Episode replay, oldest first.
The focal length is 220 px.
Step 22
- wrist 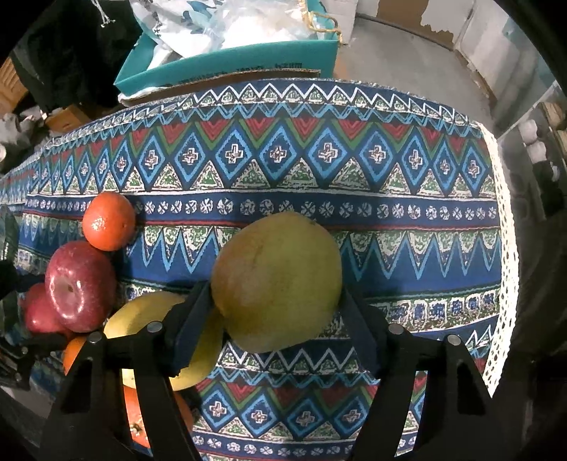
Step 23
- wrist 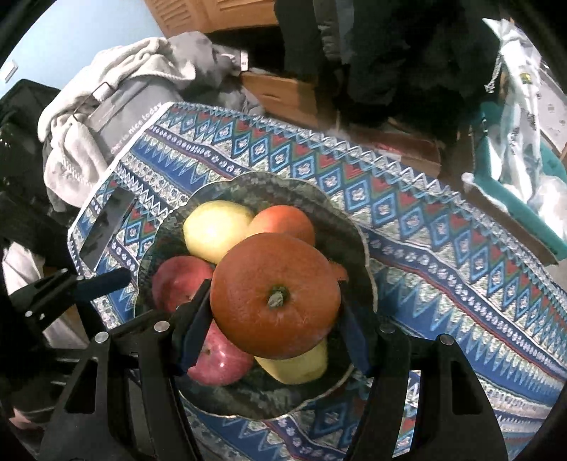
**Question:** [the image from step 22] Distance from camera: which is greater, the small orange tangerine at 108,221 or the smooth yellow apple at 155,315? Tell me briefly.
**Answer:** Looks like the small orange tangerine.

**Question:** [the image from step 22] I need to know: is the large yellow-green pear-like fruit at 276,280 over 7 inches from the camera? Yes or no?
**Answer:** no

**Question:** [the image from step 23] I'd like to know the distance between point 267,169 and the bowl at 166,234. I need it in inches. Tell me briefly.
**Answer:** Close to 5.8 inches.

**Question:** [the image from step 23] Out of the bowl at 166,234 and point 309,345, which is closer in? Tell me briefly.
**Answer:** point 309,345

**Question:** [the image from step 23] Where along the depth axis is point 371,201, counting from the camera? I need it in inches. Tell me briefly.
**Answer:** I'd say 8.8 inches.

